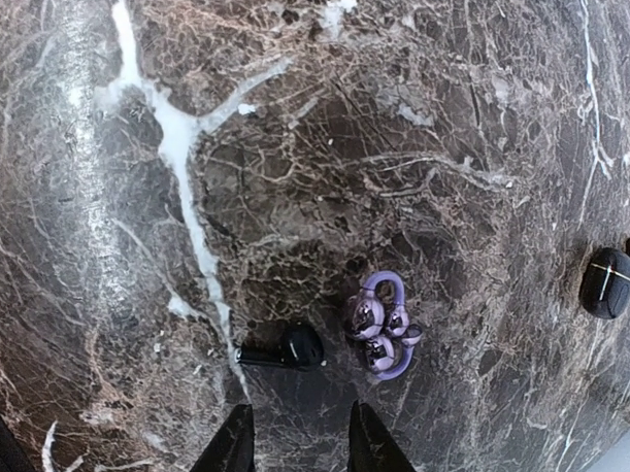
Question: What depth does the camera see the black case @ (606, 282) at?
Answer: 15.9 cm or so.

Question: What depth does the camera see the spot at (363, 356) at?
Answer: 13.9 cm or so.

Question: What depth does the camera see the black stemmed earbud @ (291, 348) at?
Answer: 11.8 cm or so.

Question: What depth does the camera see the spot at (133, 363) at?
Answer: 11.3 cm or so.

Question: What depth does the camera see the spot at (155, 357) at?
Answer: 11.5 cm or so.

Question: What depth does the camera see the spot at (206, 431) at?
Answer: 12.7 cm or so.

